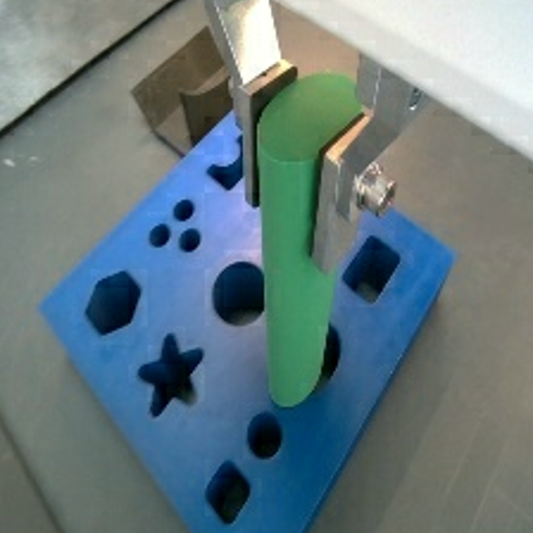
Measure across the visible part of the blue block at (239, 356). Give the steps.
Actual size ≈ 23.6 cm
Edges: (79, 265), (362, 427)
Size in pixels = √((362 − 79)² + (427 − 265)²) = 326 px
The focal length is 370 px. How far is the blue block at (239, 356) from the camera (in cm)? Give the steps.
Distance = focal length × actual size ÷ size in pixels = 370 × 23.6 ÷ 326 = 26.8 cm
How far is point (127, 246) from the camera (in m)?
0.305
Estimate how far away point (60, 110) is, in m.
0.470
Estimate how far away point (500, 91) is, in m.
0.065
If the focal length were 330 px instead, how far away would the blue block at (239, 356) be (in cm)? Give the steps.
Distance = focal length × actual size ÷ size in pixels = 330 × 23.6 ÷ 326 = 23.9 cm
